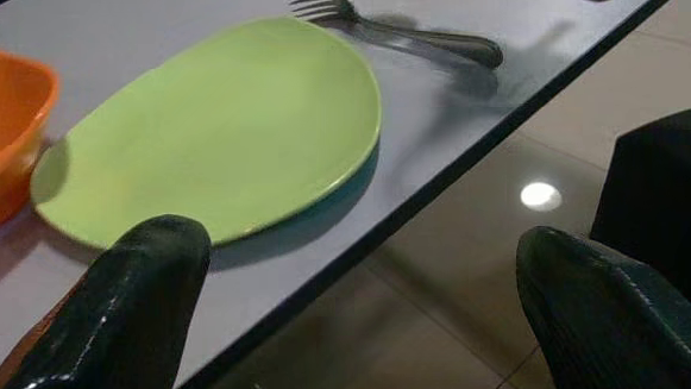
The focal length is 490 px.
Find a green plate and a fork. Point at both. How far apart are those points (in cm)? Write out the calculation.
Green plate: at (230, 137), depth: about 29.8 cm
Fork: at (320, 6), depth: about 38.2 cm
Difference in the image plane: about 12.7 cm
Depth difference = 38.2 - 29.8 = 8.4 cm
Total distance = sqrt(difference in the image plane^2 + depth difference^2) = sqrt(12.7^2 + 8.4^2) = 15.2 cm
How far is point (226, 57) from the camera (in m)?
0.357
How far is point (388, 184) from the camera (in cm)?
24.1
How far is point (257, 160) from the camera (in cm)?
27.4
